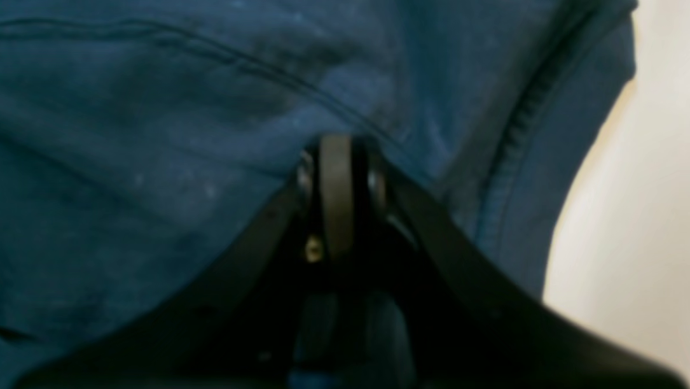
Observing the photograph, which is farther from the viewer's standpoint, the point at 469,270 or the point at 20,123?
the point at 20,123

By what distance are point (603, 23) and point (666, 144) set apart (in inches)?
1.89

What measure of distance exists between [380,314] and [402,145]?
0.052 metres

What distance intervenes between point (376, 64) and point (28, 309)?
0.434 ft

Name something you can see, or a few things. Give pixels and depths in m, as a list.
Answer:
- T-shirt (136, 118): 0.110 m

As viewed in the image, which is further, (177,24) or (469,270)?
(177,24)

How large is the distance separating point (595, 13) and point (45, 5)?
0.173 m

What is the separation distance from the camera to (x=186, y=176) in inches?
4.35

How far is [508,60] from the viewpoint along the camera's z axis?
10.5 centimetres

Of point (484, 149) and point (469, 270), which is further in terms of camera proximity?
point (484, 149)

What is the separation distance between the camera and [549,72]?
0.111 meters

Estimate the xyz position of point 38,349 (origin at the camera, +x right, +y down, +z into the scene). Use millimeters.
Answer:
(-97, 49, 112)

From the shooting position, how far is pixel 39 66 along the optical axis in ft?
0.351

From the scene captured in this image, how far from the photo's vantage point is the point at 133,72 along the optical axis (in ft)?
0.350

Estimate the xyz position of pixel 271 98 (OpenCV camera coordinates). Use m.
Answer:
(-0.023, -0.030, 0.110)

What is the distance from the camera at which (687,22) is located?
116 mm

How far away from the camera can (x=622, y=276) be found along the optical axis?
11.8 cm

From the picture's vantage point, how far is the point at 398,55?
11.0cm
